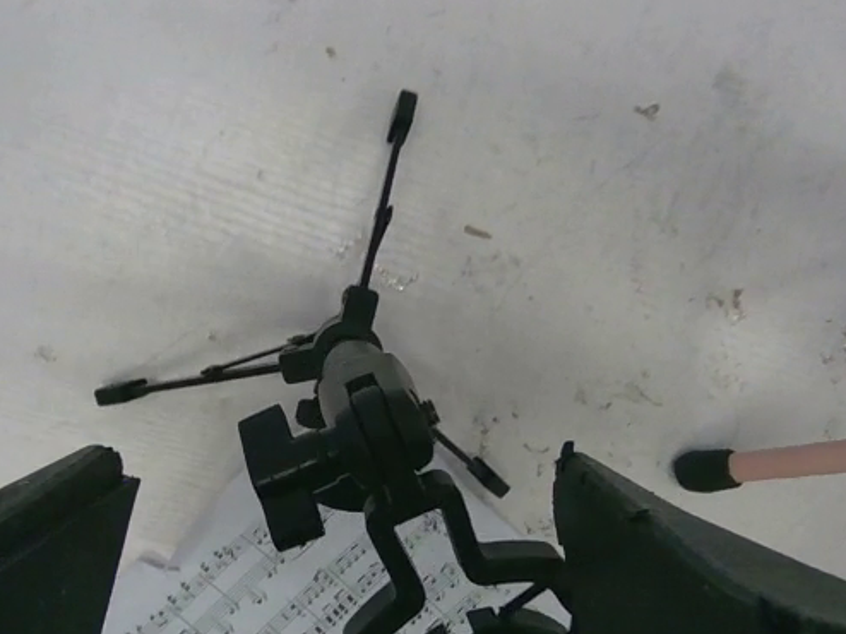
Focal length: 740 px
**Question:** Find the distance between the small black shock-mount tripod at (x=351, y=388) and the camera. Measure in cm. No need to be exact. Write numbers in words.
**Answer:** Fourteen centimetres.

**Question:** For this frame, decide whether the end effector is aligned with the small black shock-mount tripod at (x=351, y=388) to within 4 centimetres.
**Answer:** Yes.

